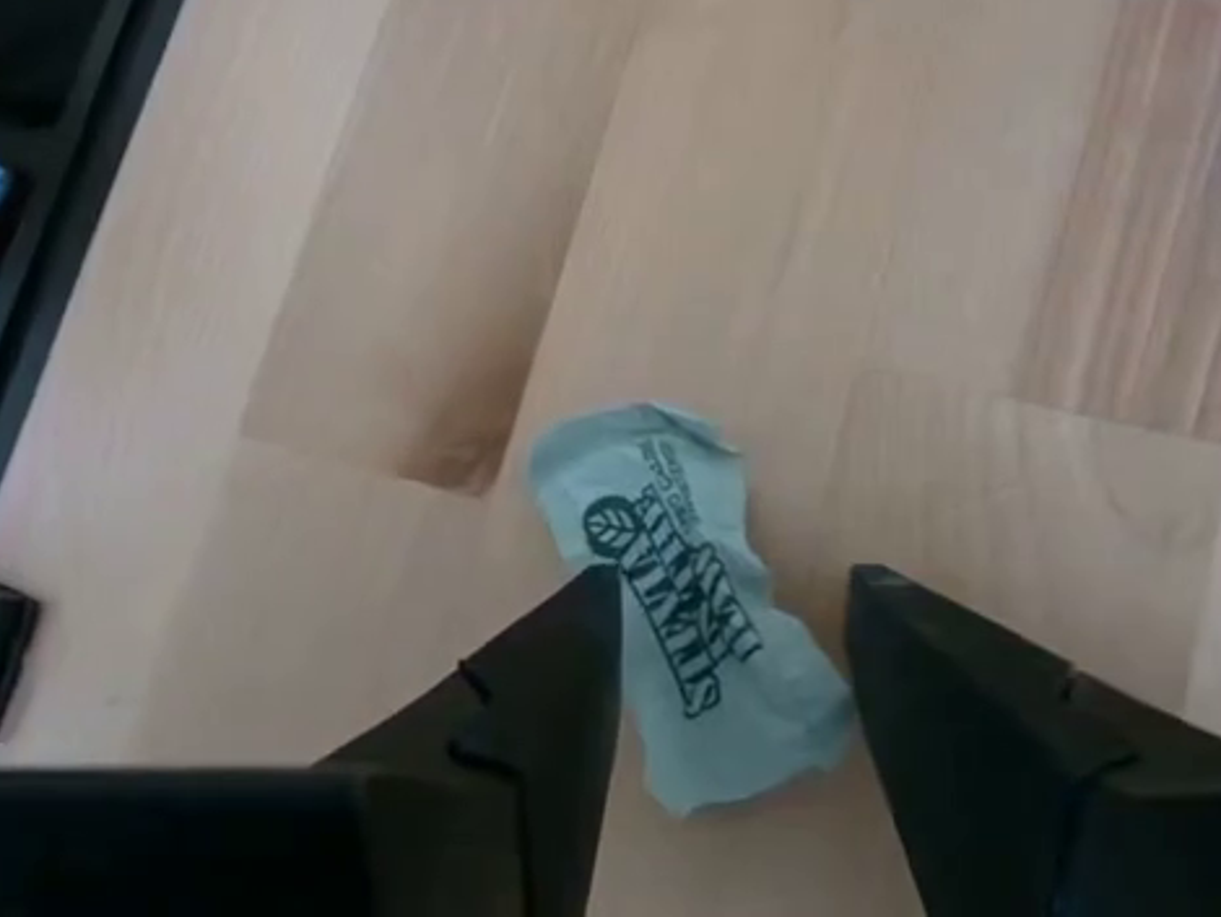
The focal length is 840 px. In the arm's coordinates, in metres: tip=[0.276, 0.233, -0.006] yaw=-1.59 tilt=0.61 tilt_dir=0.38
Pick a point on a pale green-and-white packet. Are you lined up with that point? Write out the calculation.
Pale green-and-white packet: pixel (687, 619)
Going straight down, the gripper lands at: (734, 598)
Offset right in the picture ≈ -0.007 m
Offset up in the picture ≈ -0.002 m
Picture right, in the arm's axes = (cos(yaw), sin(yaw)) = (cos(-1.59), sin(-1.59)) = (-0.019, -1.000)
Picture up, in the arm's axes = (-sin(yaw), cos(yaw)) = (1.000, -0.019)
Move = offset right * picture right + offset up * picture up = -0.007 * (-0.019, -1.000) + (-0.002) * (1.000, -0.019) = (-0.002, 0.007) m
New position = tip + move = (0.276, 0.233) + (-0.002, 0.007) = (0.274, 0.240) m
Length of the move = sqrt((-0.002)^2 + 0.007^2) = 0.007 m
Lined up (within 0.02 m)? 0.007 < 0.02, so yes
